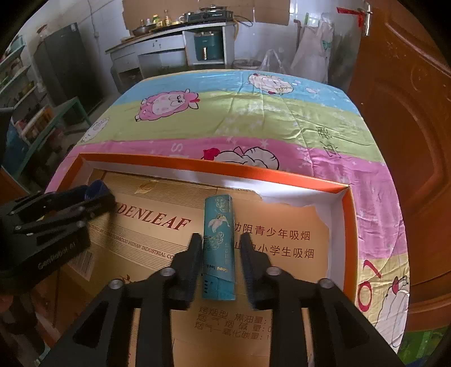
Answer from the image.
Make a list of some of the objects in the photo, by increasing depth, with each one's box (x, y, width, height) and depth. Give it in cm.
- orange cardboard box: [55, 153, 302, 214]; 13.0 cm
- white plastic bag: [260, 49, 27, 25]; 80.1 cm
- trash bin: [232, 59, 30, 11]; 129.8 cm

